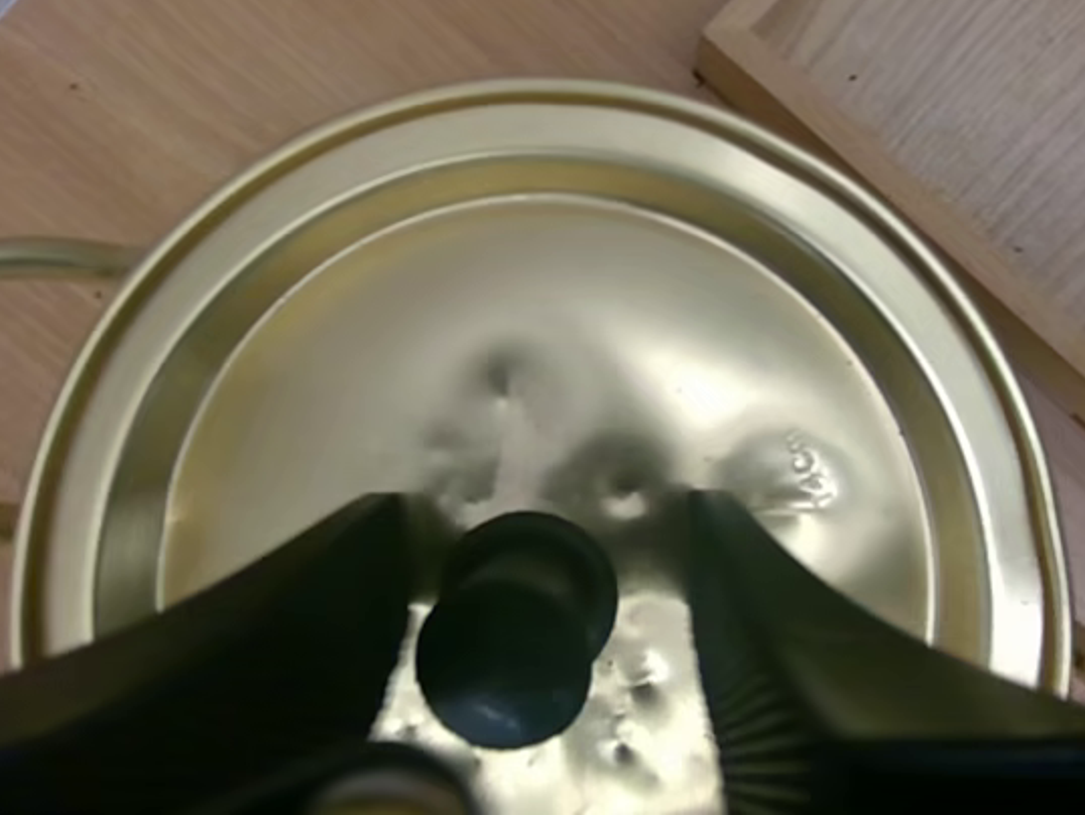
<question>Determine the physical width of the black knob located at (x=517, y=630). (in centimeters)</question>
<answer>2.3</answer>
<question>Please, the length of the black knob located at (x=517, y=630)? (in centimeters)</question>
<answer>3.7</answer>
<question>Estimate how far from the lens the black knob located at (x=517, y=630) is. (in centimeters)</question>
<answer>10.4</answer>
